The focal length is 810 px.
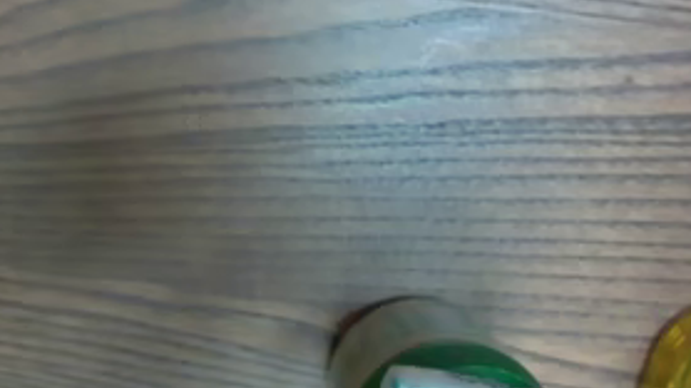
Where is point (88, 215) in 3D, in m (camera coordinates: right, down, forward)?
(-0.101, 0.008, 0.307)

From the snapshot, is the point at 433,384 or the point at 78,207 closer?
the point at 433,384

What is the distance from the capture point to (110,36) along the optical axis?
0.302 metres

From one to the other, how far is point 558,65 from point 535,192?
4.7 centimetres

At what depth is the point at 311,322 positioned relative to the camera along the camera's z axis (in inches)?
12.71

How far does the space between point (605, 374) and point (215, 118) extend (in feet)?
0.605

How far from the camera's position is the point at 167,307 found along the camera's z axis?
0.315 metres

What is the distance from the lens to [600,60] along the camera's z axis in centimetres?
32.5

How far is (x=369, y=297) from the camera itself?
0.325 m

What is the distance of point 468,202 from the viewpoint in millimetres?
325

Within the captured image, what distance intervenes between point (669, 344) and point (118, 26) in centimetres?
24.2

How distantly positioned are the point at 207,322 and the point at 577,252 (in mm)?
146

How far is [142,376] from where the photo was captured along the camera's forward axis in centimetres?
31.7

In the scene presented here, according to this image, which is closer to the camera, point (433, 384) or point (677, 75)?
point (433, 384)

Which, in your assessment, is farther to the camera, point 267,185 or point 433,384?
point 267,185

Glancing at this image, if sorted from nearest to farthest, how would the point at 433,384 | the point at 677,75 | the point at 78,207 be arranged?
the point at 433,384 → the point at 78,207 → the point at 677,75

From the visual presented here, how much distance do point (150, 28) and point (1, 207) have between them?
91mm

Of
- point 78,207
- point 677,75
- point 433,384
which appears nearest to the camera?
point 433,384

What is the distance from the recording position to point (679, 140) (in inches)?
13.07

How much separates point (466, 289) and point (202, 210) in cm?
10.8

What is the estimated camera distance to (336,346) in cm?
32.5

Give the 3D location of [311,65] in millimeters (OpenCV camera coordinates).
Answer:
(-14, -47, 312)

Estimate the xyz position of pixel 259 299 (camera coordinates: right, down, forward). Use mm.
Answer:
(-34, 42, 319)
